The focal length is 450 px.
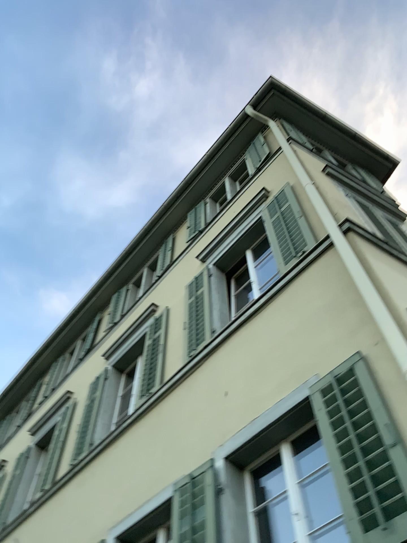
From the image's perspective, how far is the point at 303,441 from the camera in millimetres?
3734

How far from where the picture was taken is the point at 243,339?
4477 mm

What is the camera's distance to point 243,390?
3.97 m

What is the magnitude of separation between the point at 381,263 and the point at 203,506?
91.4 inches

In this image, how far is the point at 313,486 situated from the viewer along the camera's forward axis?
3924 mm

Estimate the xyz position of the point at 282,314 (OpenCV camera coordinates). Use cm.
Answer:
(74, 44, 420)

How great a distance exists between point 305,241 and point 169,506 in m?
2.80

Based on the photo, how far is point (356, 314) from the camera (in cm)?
339

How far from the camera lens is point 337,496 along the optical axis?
8.46 ft

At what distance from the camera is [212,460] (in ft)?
11.9

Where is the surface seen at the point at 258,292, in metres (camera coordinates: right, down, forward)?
(0.59, 0.27, 4.73)

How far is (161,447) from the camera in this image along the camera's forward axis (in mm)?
4469

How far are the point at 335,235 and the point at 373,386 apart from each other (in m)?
1.64

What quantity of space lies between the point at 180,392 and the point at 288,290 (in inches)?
65.4

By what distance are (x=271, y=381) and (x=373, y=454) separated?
129 centimetres

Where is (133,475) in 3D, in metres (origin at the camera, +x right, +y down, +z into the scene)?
(-0.67, 2.03, 4.42)

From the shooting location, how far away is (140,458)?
452 cm
